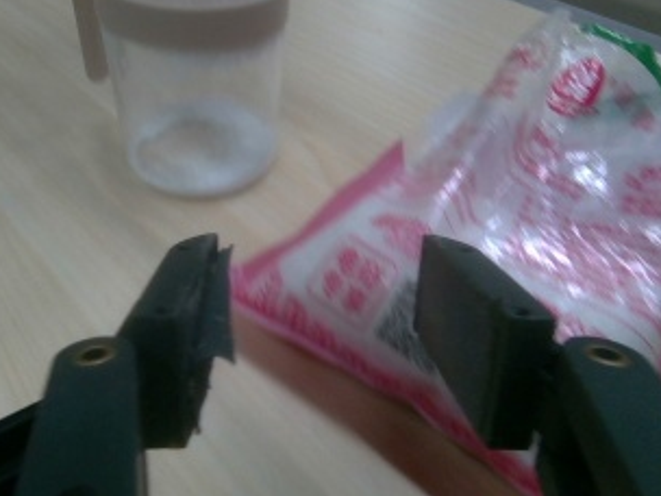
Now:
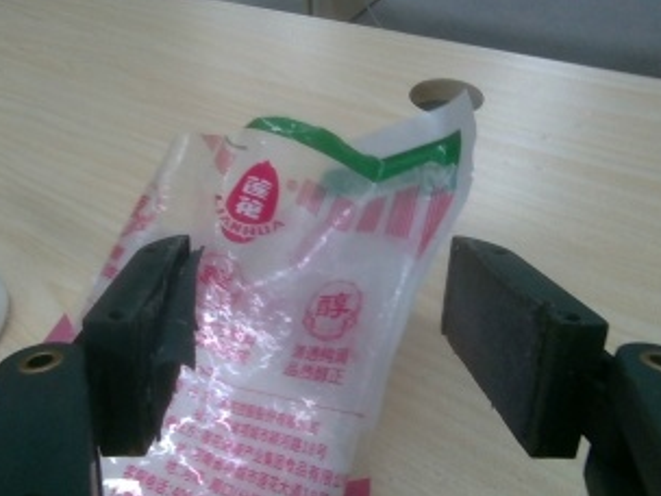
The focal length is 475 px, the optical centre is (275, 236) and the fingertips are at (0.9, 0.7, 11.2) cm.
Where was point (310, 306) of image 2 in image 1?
[631, 172]
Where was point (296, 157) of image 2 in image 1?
[621, 62]
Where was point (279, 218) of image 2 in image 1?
[597, 106]
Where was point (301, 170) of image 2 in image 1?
[622, 73]
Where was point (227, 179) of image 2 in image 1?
[565, 61]
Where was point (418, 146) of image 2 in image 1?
out of view
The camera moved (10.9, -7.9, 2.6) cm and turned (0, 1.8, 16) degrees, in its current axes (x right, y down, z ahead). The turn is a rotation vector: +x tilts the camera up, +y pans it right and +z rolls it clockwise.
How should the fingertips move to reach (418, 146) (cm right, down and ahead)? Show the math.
In image 1: out of view, so can't triangulate
Estimated depth ≈ 15.8 cm
Right of the camera = (x - centre x) · depth / focal length = (418 - 275) · 15.8 / 475 = 4.8 cm
Down from the camera = (y - centre y) · depth / focal length = (146 - 236) · 15.8 / 475 = -3.0 cm
From the fingertips = (right, down, depth) - fingertips = (4.8, -3.0, 15.8) - (0.9, 0.7, 11.2) = (3.9, -3.7, 4.6) cm
Between the fingers? no
